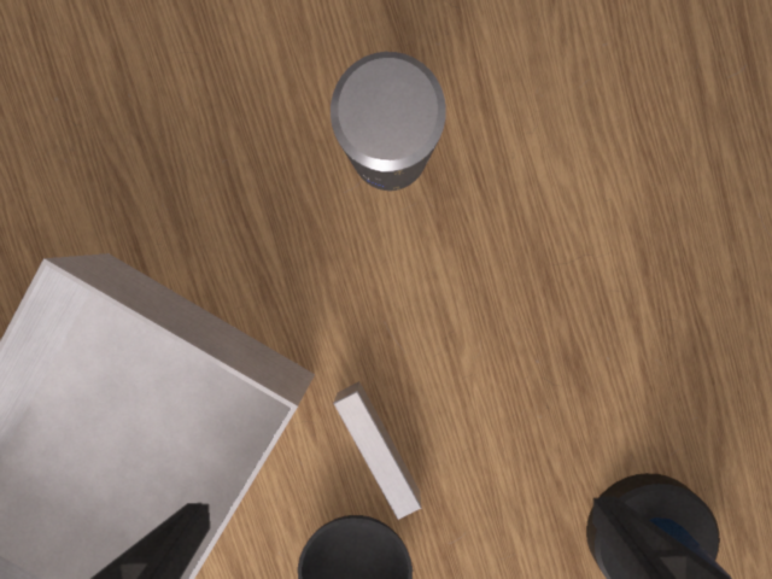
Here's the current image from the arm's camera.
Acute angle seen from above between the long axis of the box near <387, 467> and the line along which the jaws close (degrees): 63 degrees
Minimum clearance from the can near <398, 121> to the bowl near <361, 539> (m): 0.230m
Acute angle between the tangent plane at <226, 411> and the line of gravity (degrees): 90 degrees
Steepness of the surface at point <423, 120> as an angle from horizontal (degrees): 0 degrees
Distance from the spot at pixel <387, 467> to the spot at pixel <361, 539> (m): 0.073m
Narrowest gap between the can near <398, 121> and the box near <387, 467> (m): 0.139m
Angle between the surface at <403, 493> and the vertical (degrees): 89 degrees
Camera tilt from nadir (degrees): 6 degrees
